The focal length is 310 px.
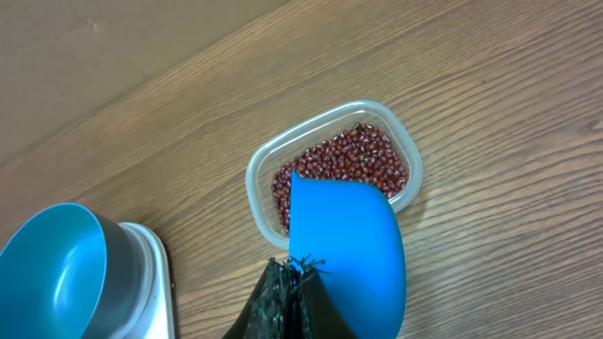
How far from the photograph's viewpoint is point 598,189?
0.268m

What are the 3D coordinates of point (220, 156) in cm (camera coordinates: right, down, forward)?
(-10.8, -1.5, 42.1)

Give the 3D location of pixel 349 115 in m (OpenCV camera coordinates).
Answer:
(0.051, -0.053, 0.308)

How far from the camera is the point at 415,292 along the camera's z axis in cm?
28.7

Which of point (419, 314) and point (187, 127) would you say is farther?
point (187, 127)

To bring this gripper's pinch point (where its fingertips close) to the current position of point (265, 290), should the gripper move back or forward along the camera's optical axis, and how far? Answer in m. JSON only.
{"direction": "back", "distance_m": 0.024}

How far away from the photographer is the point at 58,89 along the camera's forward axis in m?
0.506

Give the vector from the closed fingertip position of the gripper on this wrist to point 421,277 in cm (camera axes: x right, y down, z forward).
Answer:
(11.7, 7.0, 19.5)

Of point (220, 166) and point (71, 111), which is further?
point (71, 111)

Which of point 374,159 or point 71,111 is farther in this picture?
point 71,111

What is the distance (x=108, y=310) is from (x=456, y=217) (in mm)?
347

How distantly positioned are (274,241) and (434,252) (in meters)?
0.154

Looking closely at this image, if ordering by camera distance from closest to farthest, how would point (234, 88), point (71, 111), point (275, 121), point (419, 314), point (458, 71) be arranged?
point (419, 314) < point (458, 71) < point (275, 121) < point (234, 88) < point (71, 111)

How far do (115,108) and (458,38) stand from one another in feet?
1.796

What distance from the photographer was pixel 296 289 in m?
0.076

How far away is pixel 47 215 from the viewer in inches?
13.52

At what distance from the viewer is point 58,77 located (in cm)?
48.8

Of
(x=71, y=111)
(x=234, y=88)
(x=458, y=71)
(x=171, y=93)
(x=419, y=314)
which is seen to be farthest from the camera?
(x=71, y=111)

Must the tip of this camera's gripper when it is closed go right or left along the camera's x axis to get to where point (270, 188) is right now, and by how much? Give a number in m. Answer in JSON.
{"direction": "left", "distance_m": 0.030}

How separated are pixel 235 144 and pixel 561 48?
1.286ft

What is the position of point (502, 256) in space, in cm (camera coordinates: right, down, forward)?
(18.4, 8.1, 27.4)

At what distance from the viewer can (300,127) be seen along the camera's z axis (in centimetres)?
30.9

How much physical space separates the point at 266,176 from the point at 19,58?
1.405 ft

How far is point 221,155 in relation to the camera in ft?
1.380

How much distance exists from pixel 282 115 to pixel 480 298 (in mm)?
299

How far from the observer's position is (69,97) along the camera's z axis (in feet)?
1.717

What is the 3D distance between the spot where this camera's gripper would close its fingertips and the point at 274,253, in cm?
26.0
